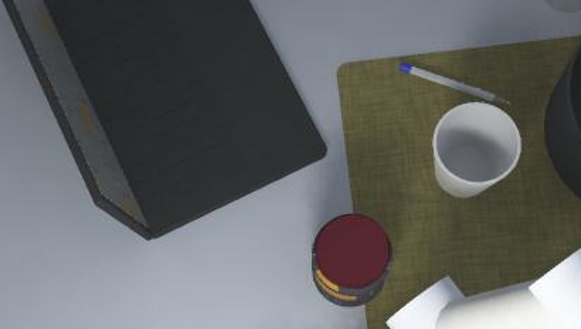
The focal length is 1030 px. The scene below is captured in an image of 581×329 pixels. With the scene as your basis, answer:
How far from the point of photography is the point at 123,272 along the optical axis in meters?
1.074

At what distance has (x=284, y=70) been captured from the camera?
1.119 meters

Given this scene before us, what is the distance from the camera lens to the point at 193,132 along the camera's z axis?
43.35 inches

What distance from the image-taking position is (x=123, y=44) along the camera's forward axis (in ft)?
3.715

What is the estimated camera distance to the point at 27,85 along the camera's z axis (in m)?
1.135

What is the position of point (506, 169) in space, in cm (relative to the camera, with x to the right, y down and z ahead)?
(20.6, 0.5, 100.5)

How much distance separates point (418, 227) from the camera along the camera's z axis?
1079 mm

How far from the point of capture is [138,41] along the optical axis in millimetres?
1132

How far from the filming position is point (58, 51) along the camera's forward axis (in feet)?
3.498

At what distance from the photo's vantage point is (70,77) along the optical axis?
105.5 centimetres
